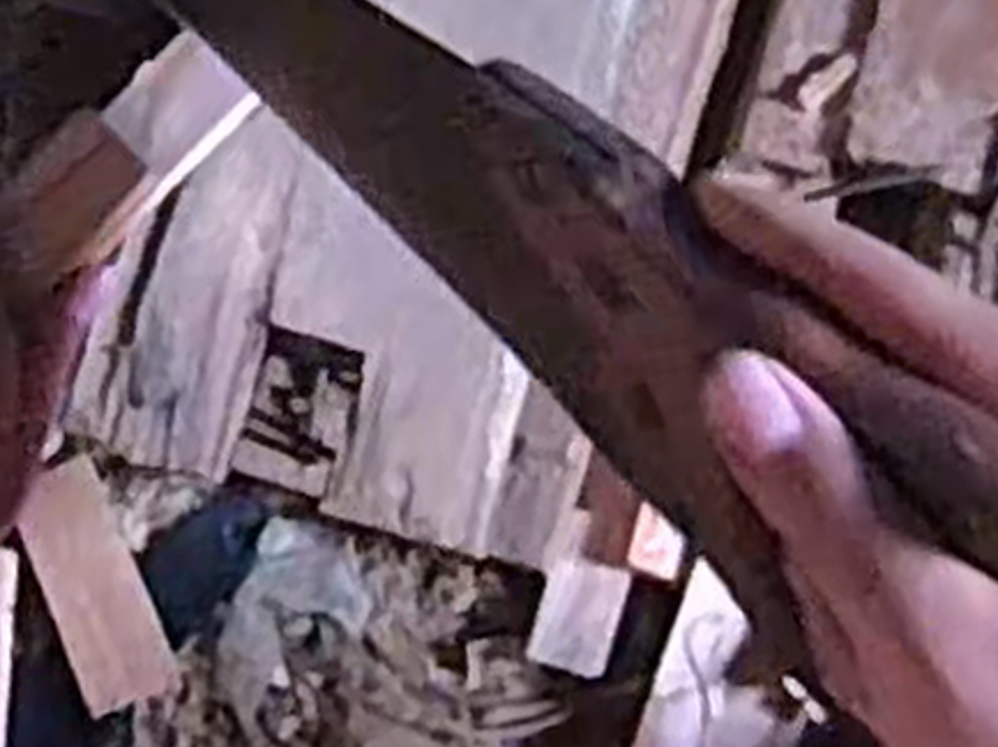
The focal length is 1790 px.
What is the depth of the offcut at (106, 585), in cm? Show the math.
Opposite edges: (45, 470), (139, 702)
True span ≈ 9.2 cm
Span in pixels = √((139 - 45)² + (702 - 470)²) = 250 px
Depth = focal length × true span / span in pixels = 1790 × 9.2 / 250 = 65.9 cm
